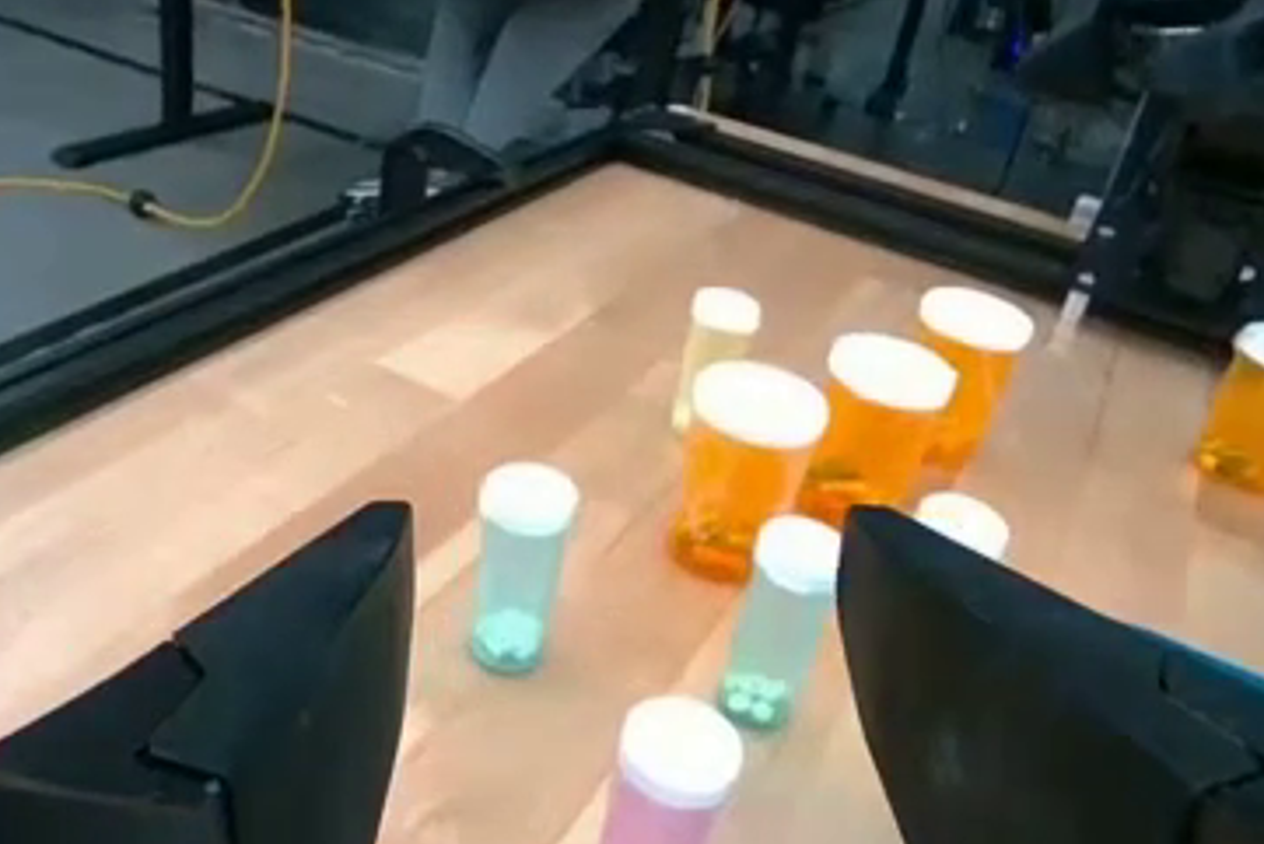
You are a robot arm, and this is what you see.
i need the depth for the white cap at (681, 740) 24cm
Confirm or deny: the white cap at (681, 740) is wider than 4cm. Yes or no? no
